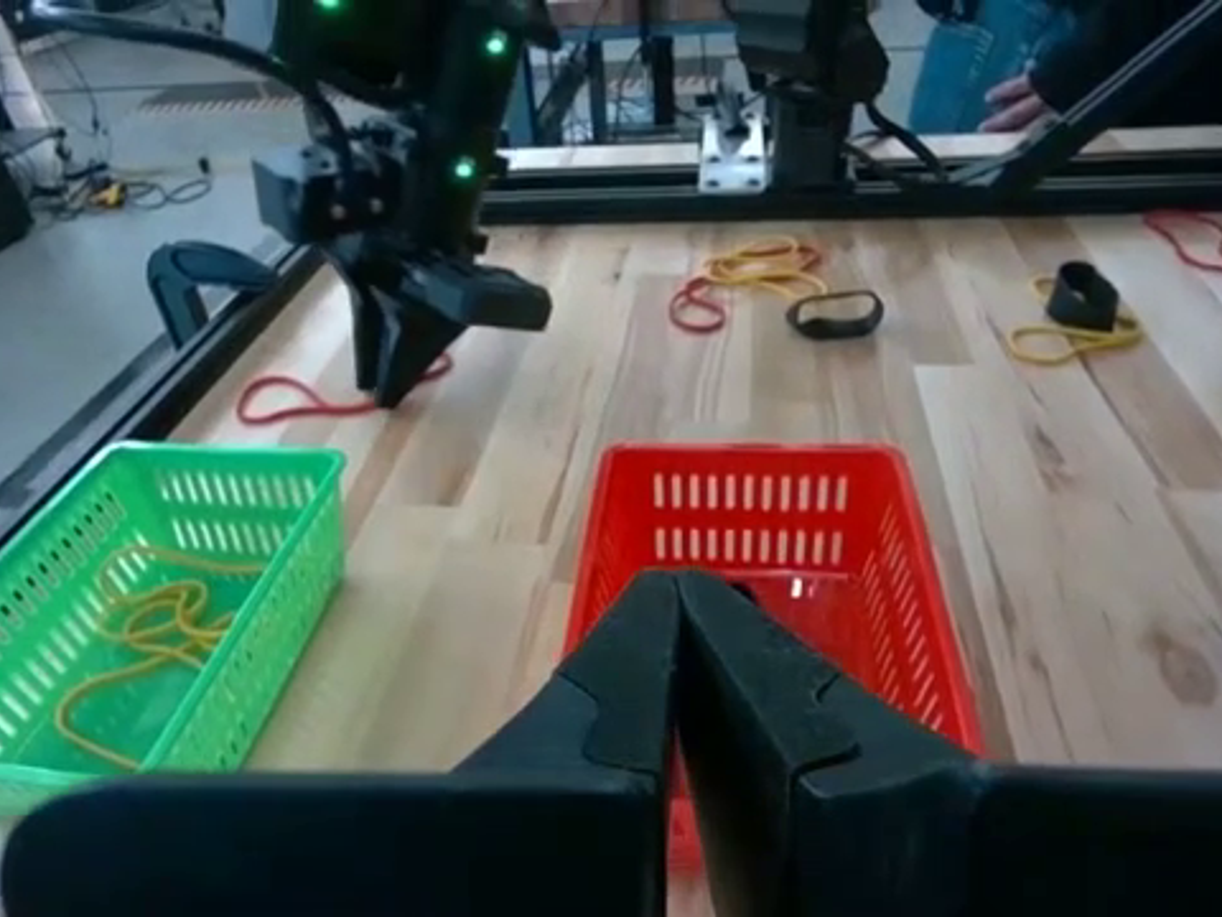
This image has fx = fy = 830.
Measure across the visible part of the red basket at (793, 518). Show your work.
Real span ~ 11.8 cm
Edges: (588, 517), (942, 602)
Span in pixels = sqrt((942 - 588)**2 + (602 - 517)**2) = 364 px
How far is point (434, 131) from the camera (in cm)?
38.1
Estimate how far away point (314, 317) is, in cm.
55.5
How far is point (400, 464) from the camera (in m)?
0.420
